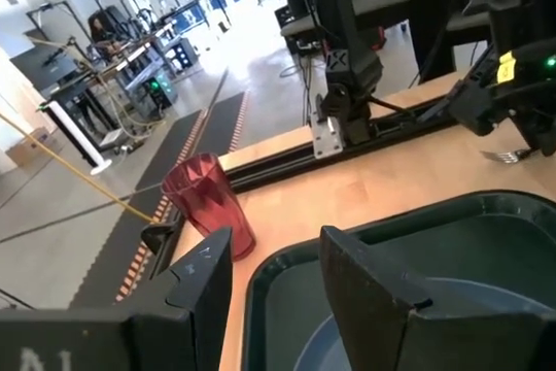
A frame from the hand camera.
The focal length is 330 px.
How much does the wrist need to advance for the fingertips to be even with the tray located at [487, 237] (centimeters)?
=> 23.5 centimeters
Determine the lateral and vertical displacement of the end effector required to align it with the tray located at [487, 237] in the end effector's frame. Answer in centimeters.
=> right 26.0 centimeters, then down 12.3 centimeters
